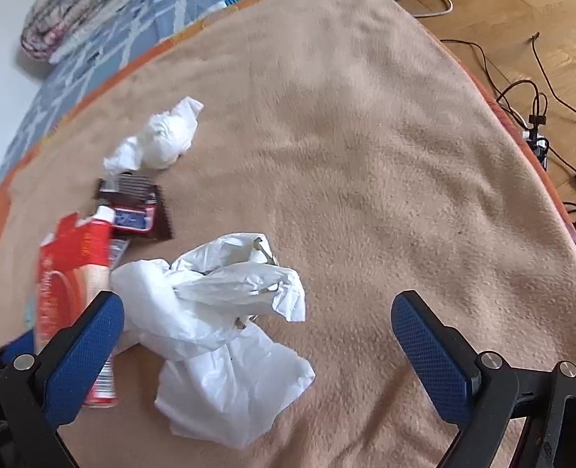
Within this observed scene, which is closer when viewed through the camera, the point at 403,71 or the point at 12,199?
the point at 403,71

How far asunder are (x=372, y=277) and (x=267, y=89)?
0.172 meters

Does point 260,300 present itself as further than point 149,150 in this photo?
No

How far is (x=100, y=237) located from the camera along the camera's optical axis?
0.190 metres

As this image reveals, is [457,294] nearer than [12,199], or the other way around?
[457,294]

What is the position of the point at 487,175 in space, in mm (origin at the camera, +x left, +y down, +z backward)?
(-116, -30, -157)

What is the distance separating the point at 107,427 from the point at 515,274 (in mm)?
280

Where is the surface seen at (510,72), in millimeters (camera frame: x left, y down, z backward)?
(-477, -314, -483)

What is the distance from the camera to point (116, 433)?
17.5 cm

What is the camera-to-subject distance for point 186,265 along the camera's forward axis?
15.3cm

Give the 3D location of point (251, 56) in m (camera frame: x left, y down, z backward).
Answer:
(0.033, -0.168, -0.269)

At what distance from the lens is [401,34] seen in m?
0.222

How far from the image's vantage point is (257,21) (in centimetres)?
29.5

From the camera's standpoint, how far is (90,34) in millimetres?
869

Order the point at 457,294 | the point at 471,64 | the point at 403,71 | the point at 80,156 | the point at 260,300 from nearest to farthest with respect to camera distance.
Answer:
the point at 260,300 < the point at 457,294 < the point at 403,71 < the point at 80,156 < the point at 471,64

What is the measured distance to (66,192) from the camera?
314 millimetres

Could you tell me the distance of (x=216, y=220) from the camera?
0.698 ft

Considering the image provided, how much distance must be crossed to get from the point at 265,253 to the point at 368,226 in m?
0.063

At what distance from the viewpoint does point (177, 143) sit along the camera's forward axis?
0.225 metres

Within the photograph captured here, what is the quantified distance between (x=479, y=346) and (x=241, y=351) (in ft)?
0.371

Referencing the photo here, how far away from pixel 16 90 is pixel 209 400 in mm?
1463

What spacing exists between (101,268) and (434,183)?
21.2cm

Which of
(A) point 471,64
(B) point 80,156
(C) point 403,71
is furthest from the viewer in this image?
(A) point 471,64
